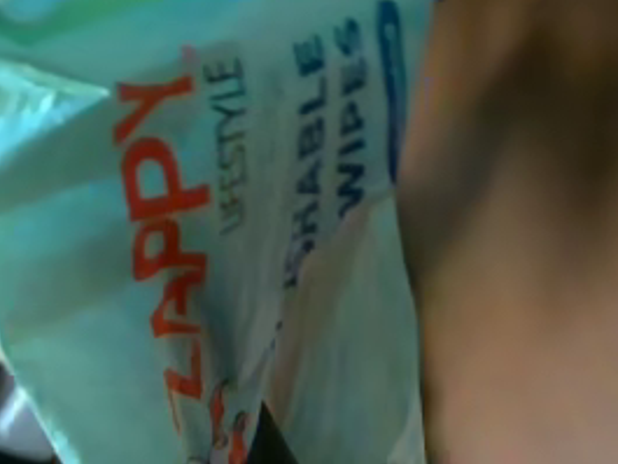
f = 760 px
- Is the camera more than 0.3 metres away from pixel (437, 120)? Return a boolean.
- True
